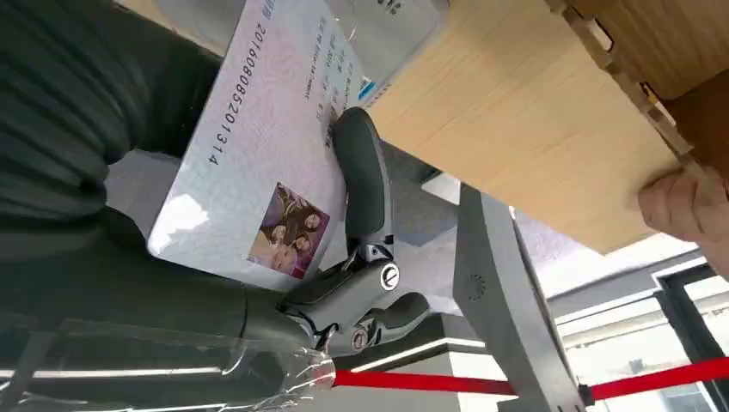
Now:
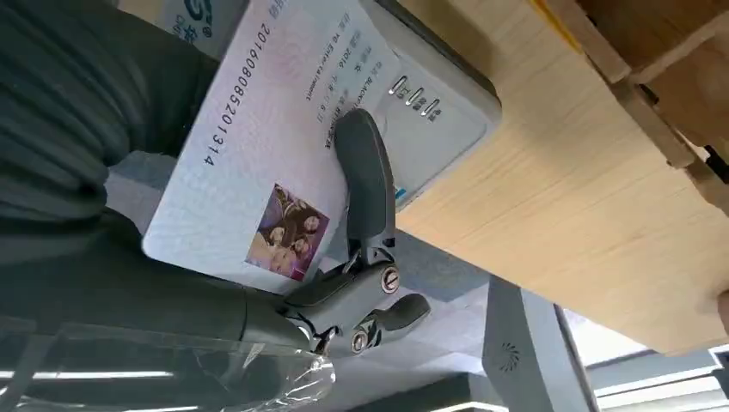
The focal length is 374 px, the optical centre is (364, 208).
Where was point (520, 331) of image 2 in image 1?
[486, 263]
